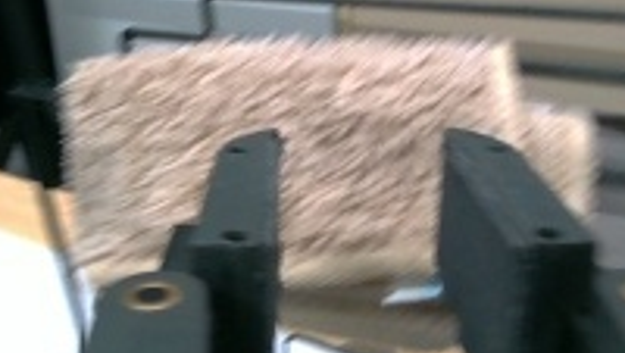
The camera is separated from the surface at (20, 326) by 50 centimeters.
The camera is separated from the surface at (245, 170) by 10 centimeters.
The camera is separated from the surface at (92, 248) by 17 centimeters.
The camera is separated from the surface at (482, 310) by 8 centimeters.
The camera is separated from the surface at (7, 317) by 51 centimeters.
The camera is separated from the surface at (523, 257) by 7 centimeters.
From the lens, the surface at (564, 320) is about 7 centimeters away.
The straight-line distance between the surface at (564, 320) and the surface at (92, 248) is 12 centimeters.
